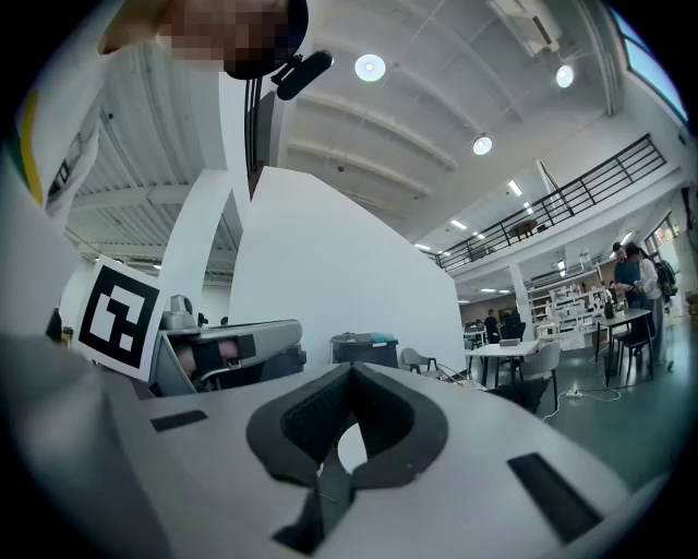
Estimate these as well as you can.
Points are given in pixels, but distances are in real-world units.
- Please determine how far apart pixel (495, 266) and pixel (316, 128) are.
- 610.0 cm.
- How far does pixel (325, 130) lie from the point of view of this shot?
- 355.3 cm.
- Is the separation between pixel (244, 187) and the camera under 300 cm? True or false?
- True.
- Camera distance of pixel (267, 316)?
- 167.8 cm.
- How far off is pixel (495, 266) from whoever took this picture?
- 360.3 cm.
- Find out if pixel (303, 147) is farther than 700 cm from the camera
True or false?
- False.
